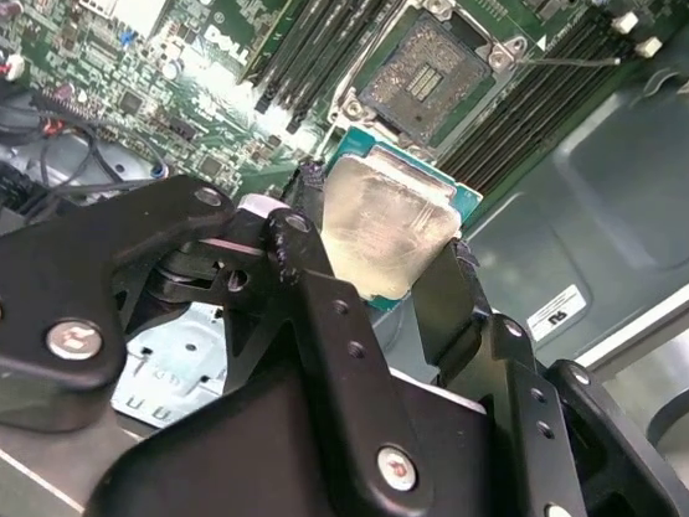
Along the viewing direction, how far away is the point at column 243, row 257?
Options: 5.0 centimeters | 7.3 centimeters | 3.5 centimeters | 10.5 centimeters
10.5 centimeters
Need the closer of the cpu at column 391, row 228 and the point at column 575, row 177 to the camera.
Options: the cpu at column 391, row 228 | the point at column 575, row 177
the cpu at column 391, row 228
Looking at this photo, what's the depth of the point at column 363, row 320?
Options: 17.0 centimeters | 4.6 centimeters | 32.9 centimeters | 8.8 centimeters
8.8 centimeters
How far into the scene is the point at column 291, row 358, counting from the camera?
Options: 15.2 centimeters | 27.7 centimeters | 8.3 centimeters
8.3 centimeters
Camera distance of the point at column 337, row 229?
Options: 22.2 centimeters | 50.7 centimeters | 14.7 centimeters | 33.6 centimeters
14.7 centimeters
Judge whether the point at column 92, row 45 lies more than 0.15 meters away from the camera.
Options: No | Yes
Yes
